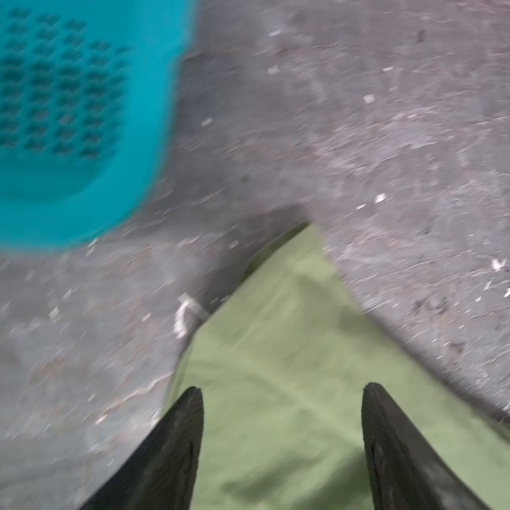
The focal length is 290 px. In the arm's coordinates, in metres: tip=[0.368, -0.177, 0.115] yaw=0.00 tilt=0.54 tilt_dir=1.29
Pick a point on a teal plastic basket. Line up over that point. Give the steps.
Teal plastic basket: at (8, 111)
Where the gripper would land: (254, 333)
Error right in the image ≈ -0.149 m
Error up in the image ≈ 0.130 m
Image right, in the arm's axes = (cos(yaw), sin(yaw)) = (cos(0.00), sin(0.00)) = (1.000, 0.000)
Image up, in the arm's axes = (-sin(yaw), cos(yaw)) = (0.000, 1.000)
Move = error right * image right + error up * image up = -0.149 * (1.000, 0.000) + 0.130 * (0.000, 1.000) = (-0.149, 0.130) m
Goal = tip + move = (0.368, -0.177) + (-0.149, 0.130) = (0.219, -0.047) m
Distance to move = sqrt((-0.149)^2 + 0.130^2) = 0.198 m
Lined up to begin with (within 0.02 m)? 0.198 >= 0.02, so no
